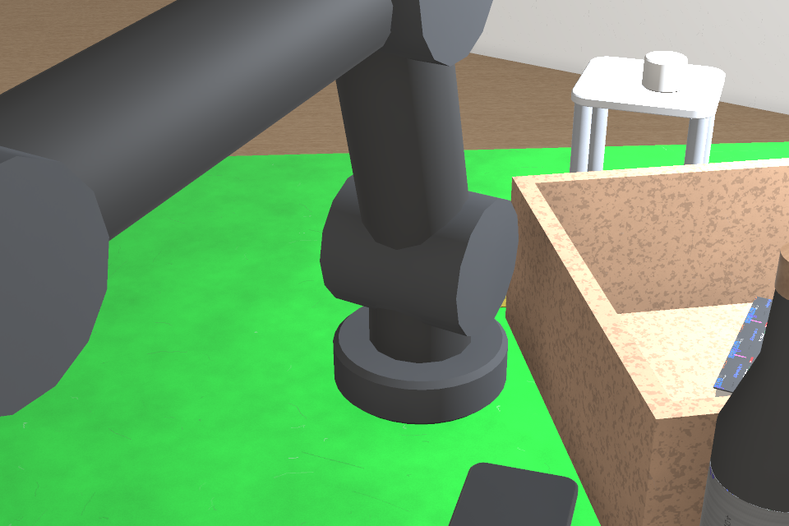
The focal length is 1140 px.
distance camera the cylinder at pixel column 664, row 71
I need it in metres.
0.955

distance camera the spot at column 670, row 428
I need it in metres.
0.572

distance camera the spot at column 422, row 385
I need it in metres.
0.747

distance camera the spot at column 143, row 292
I need it in metres.
0.923

